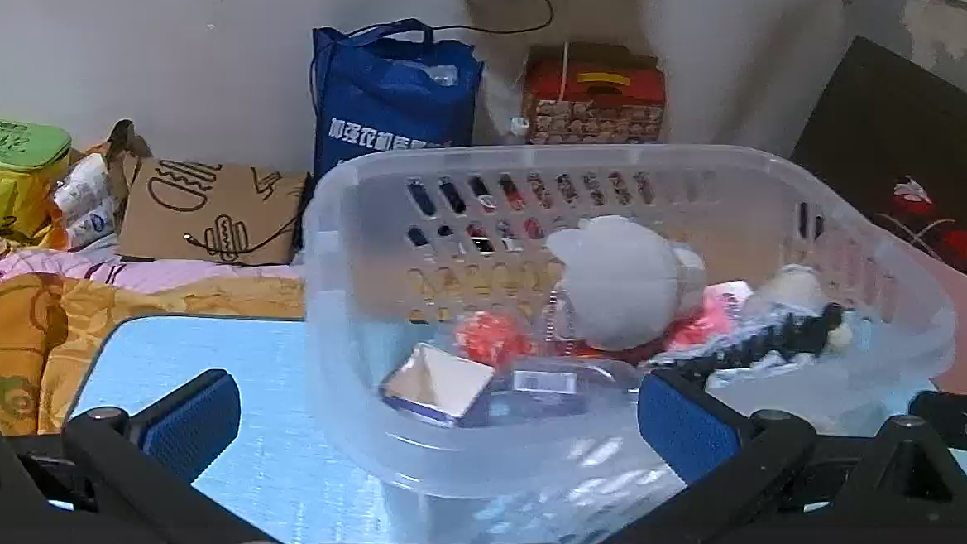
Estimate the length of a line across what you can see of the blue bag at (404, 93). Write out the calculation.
Actual size ~ 25.8 cm
Opposite edges: (315, 103), (478, 85)
Size in pixels = sqrt((478 - 315)**2 + (103 - 85)**2) = 164 px
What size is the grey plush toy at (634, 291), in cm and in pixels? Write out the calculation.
Actual size ~ 7.4 cm
Opposite edges: (615, 216), (648, 346)
Size in pixels = sqrt((648 - 615)**2 + (346 - 216)**2) = 134 px
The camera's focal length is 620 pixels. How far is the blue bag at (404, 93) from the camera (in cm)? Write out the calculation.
Depth = focal length * actual size / size in pixels = 620 * 25.8 / 164 = 97.5 cm
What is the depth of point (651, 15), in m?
1.05
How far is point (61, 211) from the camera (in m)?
0.90
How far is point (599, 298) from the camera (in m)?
0.31
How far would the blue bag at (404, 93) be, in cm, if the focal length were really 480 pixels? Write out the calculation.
Depth = focal length * actual size / size in pixels = 480 * 25.8 / 164 = 75.5 cm
